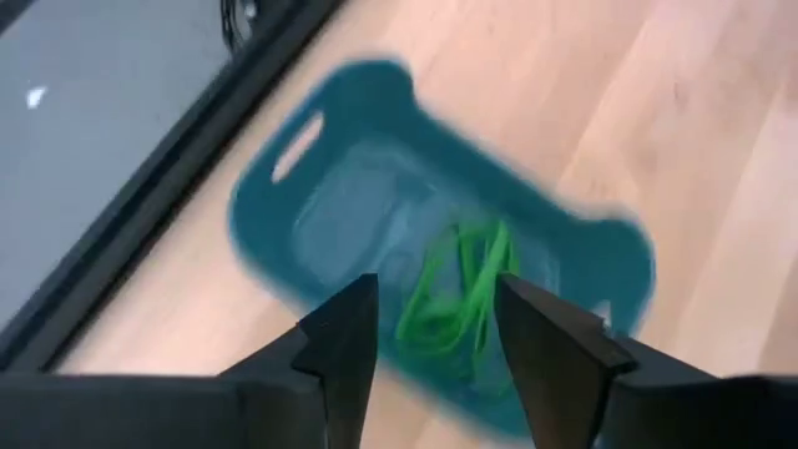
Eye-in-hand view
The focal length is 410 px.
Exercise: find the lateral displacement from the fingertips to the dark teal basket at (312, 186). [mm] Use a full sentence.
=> Lining my fingers up with the dark teal basket at (312, 186) takes a sideways move of 54 millimetres left.
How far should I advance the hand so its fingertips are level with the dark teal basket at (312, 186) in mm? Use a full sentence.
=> Along where the gripper points, the separation between its tips and the dark teal basket at (312, 186) is 92 millimetres.
